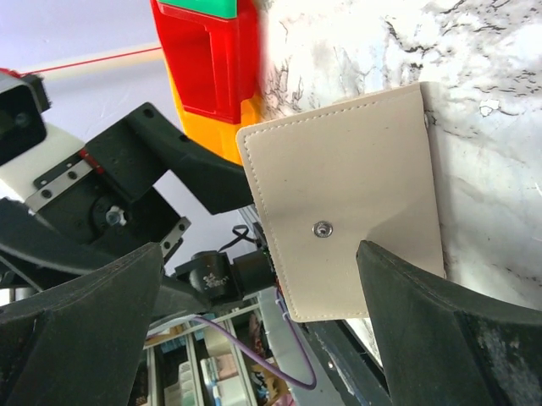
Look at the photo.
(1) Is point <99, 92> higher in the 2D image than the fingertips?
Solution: yes
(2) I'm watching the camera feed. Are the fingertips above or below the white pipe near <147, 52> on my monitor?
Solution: below
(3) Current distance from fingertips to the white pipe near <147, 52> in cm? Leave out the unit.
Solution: 44.5
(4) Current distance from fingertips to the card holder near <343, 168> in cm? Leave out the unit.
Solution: 5.1
